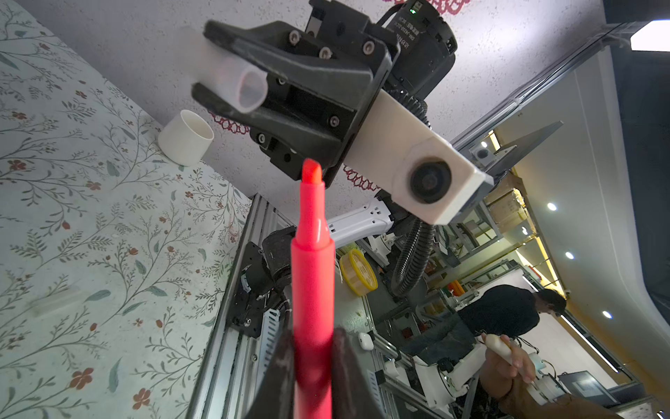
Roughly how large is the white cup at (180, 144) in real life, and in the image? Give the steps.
Actual size ≈ 11.4 cm
Endpoints: (170, 159), (200, 117)
Size in pixels = sqrt((200 - 170)^2 + (159 - 117)^2) = 52 px
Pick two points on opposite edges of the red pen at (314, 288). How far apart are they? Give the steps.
Actual size ≈ 1.5 cm
Endpoints: (291, 288), (334, 288)
Size in pixels = 334 - 291 = 43 px
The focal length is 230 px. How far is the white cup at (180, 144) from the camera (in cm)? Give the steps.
Depth = focal length * actual size / size in pixels = 230 * 11.4 / 52 = 50.4 cm
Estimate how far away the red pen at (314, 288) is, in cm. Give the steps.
Depth = focal length * actual size / size in pixels = 230 * 1.5 / 43 = 8.0 cm
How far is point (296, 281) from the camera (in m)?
0.082
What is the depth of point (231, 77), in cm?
8.5
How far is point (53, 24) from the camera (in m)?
0.510
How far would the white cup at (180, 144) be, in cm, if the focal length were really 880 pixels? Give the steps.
Depth = focal length * actual size / size in pixels = 880 * 11.4 / 52 = 192.9 cm
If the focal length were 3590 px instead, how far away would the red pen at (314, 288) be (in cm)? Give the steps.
Depth = focal length * actual size / size in pixels = 3590 * 1.5 / 43 = 125.2 cm
